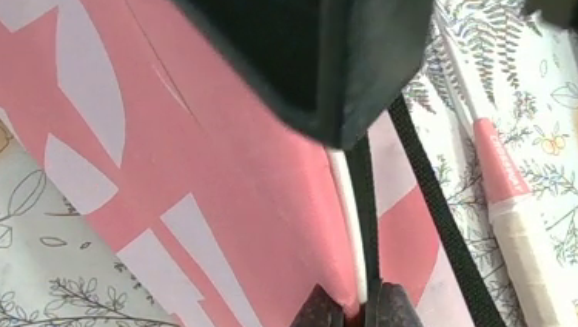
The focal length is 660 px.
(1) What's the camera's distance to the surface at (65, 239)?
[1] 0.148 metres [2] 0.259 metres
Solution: [2]
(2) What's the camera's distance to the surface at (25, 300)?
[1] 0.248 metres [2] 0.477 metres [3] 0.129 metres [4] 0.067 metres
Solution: [1]
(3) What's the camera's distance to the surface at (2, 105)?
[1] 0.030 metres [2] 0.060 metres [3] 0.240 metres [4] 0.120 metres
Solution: [3]
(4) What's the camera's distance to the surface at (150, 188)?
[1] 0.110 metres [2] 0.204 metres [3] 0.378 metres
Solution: [2]
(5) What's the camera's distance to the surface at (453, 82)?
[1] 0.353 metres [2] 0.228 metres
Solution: [1]
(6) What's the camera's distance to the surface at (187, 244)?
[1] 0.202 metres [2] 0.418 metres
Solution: [1]
